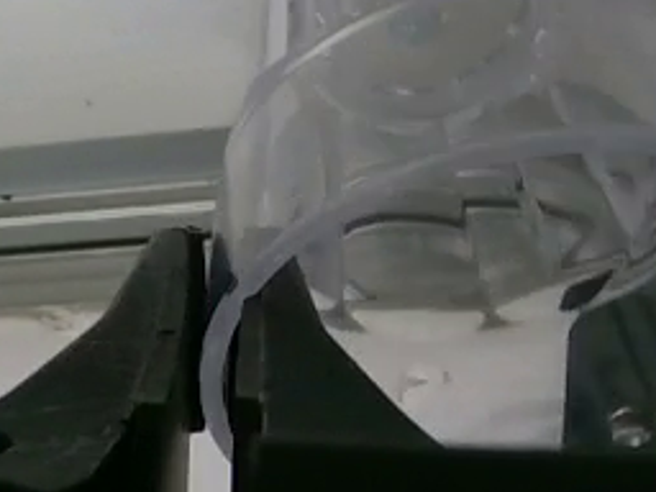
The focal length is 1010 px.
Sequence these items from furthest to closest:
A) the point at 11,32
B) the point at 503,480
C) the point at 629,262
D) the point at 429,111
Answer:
1. the point at 11,32
2. the point at 629,262
3. the point at 429,111
4. the point at 503,480

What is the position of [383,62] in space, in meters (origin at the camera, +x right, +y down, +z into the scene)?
(0.008, -0.025, 0.138)

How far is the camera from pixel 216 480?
1.63 inches

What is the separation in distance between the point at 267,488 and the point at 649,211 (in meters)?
0.136

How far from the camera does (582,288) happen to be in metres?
0.166

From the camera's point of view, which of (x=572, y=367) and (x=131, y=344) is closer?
(x=131, y=344)

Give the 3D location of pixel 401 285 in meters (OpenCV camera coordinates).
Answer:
(0.011, 0.006, 0.164)

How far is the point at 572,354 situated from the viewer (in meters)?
0.171

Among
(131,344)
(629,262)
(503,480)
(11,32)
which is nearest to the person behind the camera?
(503,480)

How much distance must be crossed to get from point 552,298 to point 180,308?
0.076 meters

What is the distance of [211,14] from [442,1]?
69mm

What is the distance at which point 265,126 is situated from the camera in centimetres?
13.8

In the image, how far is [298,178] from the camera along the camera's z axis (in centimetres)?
12.5

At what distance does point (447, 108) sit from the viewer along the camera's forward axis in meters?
0.129

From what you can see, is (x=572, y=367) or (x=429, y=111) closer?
(x=429, y=111)

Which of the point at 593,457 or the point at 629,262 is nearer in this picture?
the point at 593,457

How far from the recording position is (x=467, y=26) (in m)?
0.142

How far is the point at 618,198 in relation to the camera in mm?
161

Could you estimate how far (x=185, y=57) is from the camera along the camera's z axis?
208 millimetres

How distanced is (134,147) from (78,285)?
48 millimetres

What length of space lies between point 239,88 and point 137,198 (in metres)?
0.042

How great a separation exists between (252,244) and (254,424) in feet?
0.132

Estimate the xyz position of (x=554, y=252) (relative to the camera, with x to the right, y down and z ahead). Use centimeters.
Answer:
(3.6, 0.1, 16.6)
